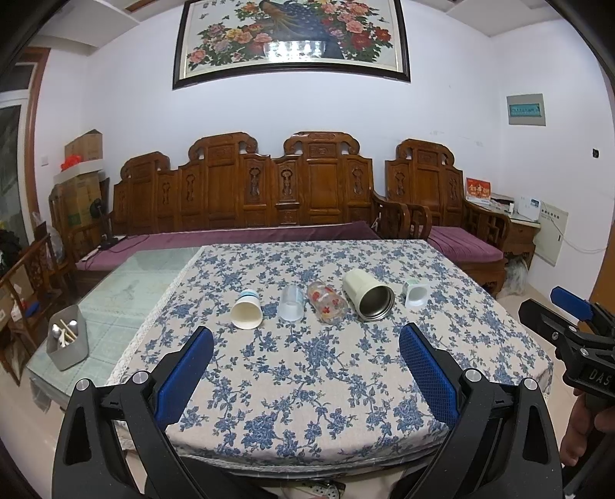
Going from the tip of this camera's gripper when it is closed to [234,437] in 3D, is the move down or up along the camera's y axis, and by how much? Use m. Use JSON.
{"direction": "down", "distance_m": 0.224}

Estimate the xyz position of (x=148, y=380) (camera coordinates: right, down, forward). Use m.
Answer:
(-0.058, 0.044, 0.064)

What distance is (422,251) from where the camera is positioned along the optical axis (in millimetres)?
884

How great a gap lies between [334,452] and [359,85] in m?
1.920

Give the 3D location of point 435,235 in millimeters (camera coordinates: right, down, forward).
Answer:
(803, -159, 1323)

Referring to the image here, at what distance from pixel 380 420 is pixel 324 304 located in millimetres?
276

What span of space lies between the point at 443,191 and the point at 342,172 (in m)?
0.818

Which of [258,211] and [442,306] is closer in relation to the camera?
[442,306]

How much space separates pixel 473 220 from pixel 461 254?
1.999 ft

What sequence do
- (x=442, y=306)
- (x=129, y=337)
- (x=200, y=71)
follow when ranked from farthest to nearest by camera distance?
(x=200, y=71) → (x=442, y=306) → (x=129, y=337)

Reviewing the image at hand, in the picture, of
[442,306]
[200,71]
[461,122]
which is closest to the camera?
[442,306]

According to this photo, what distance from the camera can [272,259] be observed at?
0.823 metres

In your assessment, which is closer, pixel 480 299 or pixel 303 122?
pixel 480 299

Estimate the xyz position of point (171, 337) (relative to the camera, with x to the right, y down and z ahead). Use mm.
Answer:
(-304, 172, 447)

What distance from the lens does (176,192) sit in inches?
59.70

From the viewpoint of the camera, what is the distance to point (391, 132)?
4.837ft

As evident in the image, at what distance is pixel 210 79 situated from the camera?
4.088 ft

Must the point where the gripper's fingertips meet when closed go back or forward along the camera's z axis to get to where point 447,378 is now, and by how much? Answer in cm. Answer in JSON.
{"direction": "back", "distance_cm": 6.1}

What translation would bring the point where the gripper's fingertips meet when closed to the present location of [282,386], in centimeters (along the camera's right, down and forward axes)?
(-4.1, 17.8, 22.8)

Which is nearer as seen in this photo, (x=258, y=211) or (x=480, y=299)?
(x=480, y=299)

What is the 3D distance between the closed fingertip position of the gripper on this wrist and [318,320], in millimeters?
409

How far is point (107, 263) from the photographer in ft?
3.369

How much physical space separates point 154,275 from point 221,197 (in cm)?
95.8

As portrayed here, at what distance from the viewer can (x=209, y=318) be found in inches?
20.52

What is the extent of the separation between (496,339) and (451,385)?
540 millimetres

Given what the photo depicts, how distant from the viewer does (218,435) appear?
0.861 ft

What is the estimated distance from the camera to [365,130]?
4.833ft
